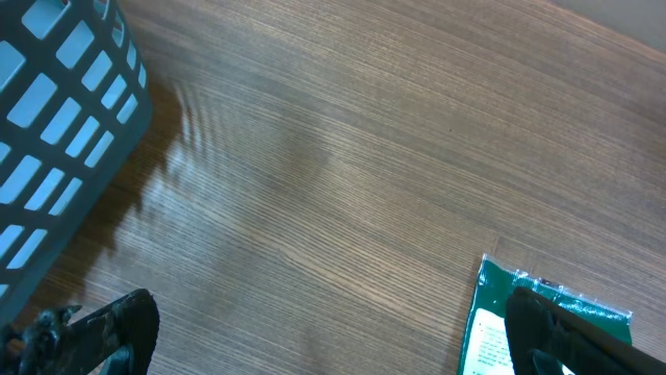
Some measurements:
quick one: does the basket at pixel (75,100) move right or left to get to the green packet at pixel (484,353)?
right
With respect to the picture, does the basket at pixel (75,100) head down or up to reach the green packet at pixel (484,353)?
down
